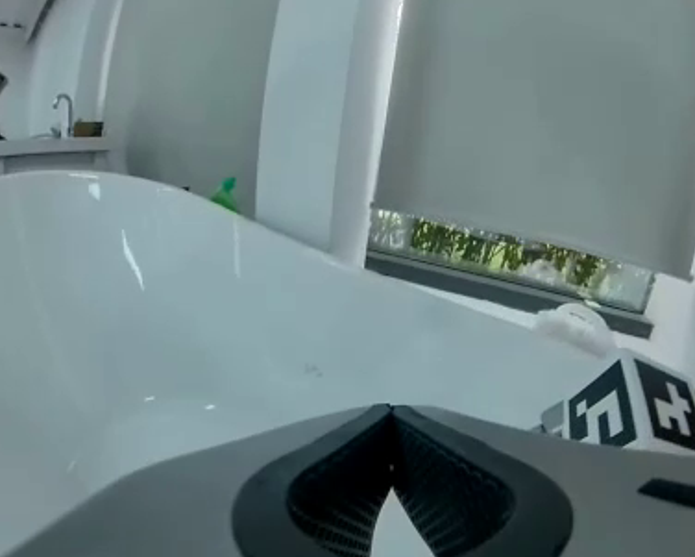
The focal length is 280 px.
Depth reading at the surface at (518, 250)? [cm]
Approximately 64.6 cm
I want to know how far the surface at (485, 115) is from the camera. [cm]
Approximately 46.9 cm
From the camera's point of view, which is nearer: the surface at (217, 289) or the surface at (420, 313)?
The surface at (420, 313)
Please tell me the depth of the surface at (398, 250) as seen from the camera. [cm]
Approximately 77.1 cm
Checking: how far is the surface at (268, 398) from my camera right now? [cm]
Approximately 50.7 cm
